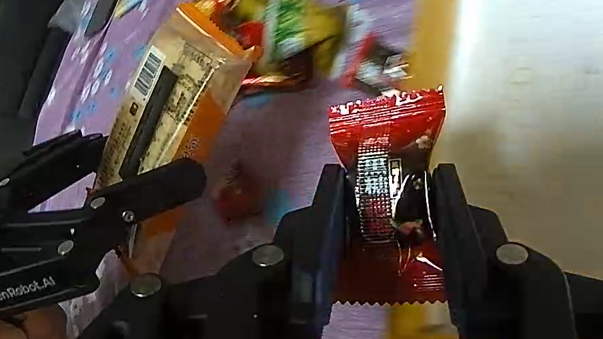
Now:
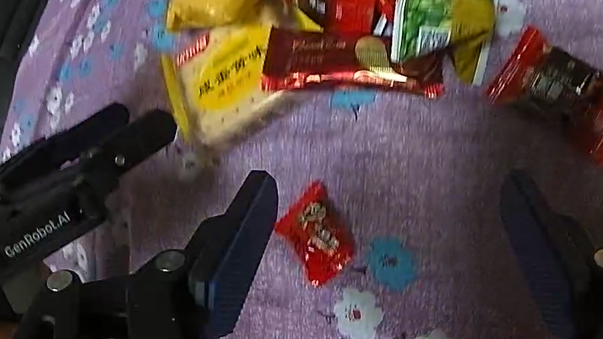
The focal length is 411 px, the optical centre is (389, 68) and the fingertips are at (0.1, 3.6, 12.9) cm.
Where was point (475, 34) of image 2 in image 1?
[321, 40]
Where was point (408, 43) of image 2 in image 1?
[275, 51]
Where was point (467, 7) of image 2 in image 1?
[314, 22]
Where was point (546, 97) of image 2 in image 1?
[369, 81]
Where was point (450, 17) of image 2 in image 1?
[302, 31]
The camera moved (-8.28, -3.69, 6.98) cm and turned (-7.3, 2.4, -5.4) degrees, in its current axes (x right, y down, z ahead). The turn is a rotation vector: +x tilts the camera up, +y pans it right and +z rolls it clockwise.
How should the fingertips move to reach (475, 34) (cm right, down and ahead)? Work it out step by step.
Same point in image 1: (321, 40)
Lens distortion: small
With the camera's turn undone = (321, 40) rotated by (7.3, -2.4, 5.4) degrees = (307, -21)
Parallax in x = 307 - 475 = -168 px
Pixels from centre = 307 - 389 = -82 px
Depth = (focal length * move right - pixels from centre * move ahead) / parallax = (411 * (-8.28) - (-82) * 6.98) / (-168) = (-3403.08 - (-572.36)) / (-168) = -2830.72 / (-168) = 16.8 cm
Right of the camera = (x - centre x) * depth / focal length = (475 - 389) * 16.8 / 411 = 3.5 cm
Down from the camera = (y - centre y) * depth / focal length = (34 - 68) * 16.8 / 411 = -1.4 cm
From the fingertips = (right, down, depth) - fingertips = (3.5, -1.4, 16.8) - (0.1, 3.6, 12.9) = (3.4, -5.0, 3.9) cm
Would the fingertips close on that exact spot? no
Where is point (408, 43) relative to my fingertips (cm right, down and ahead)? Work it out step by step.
Same point in image 1: (275, 51)
Lens distortion: small
With the camera's turn undone = (275, 51) rotated by (7.3, -2.4, 5.4) degrees = (259, -14)
Parallax in x = 259 - 408 = -149 px
Pixels from centre = 259 - 389 = -130 px
Depth = (focal length * move right - pixels from centre * move ahead) / parallax = (411 * (-8.28) - (-130) * 6.98) / (-149) = (-3403.08 - (-907.4)) / (-149) = -2495.68 / (-149) = 16.7 cm
Right of the camera = (x - centre x) * depth / focal length = (408 - 389) * 16.7 / 411 = 0.8 cm
Down from the camera = (y - centre y) * depth / focal length = (43 - 68) * 16.7 / 411 = -1.0 cm
From the fingertips = (right, down, depth) - fingertips = (0.8, -1.0, 16.7) - (0.1, 3.6, 12.9) = (0.7, -4.6, 3.8) cm
Would the fingertips close on that exact spot? no
